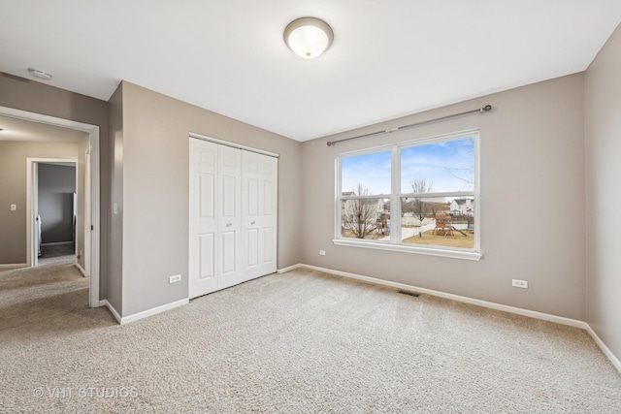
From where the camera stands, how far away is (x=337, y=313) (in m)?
2.70

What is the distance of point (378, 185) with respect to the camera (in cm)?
387

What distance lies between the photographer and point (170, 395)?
1.52m

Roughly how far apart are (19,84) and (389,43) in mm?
3597

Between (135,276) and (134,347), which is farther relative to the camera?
(135,276)

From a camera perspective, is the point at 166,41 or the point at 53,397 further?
the point at 166,41

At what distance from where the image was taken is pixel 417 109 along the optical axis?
3234mm

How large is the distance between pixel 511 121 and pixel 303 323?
3178 millimetres

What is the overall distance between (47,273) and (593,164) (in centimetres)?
755

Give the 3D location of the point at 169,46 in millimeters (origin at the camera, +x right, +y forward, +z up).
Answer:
(-1170, 1986, 1334)

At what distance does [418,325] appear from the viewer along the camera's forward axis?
2430mm

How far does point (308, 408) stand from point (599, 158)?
3.04m

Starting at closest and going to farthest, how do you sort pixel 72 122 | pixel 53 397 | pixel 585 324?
pixel 53 397 < pixel 585 324 < pixel 72 122

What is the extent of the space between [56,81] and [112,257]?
1953 millimetres

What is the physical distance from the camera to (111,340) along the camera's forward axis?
7.00 ft

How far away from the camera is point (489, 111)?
9.24 feet

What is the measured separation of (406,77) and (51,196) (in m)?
9.35

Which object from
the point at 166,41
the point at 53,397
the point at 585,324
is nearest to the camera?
the point at 53,397

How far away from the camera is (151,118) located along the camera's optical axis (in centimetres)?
269

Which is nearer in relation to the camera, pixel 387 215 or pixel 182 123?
pixel 182 123

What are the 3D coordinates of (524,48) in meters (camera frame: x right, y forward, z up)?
(1.81, 2.03, 1.34)

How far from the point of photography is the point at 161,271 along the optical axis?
275 cm

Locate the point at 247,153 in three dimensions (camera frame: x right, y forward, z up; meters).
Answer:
(-0.99, 3.80, 0.85)
